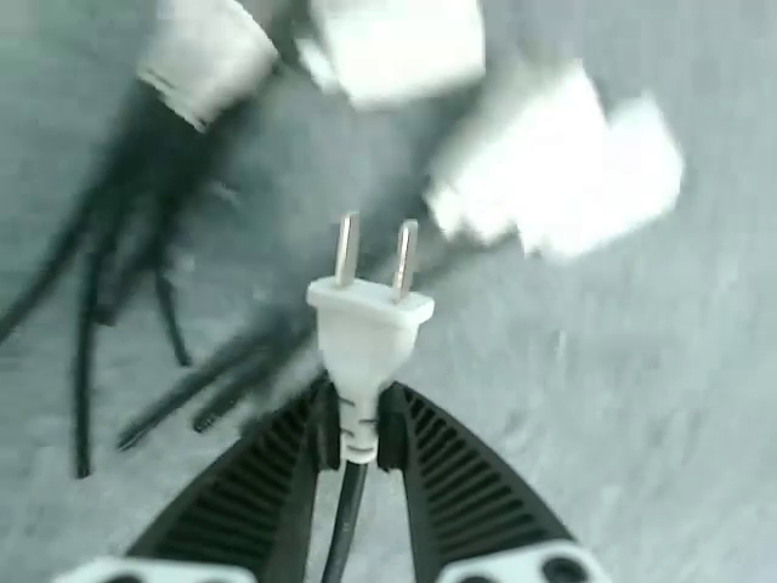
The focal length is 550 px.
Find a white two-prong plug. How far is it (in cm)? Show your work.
Position in the image: (370, 321)
Opposite edges: (320, 347), (421, 325)
Span in the image = sqrt((421 - 320)**2 + (347 - 325)**2) = 103 px
Actual span ~ 2.5 cm
Depth = focal length * actual span / span in the image = 550 * 2.5 / 103 = 13.3 cm
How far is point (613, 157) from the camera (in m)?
0.184
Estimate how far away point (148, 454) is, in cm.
18.9
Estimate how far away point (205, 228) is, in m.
0.190
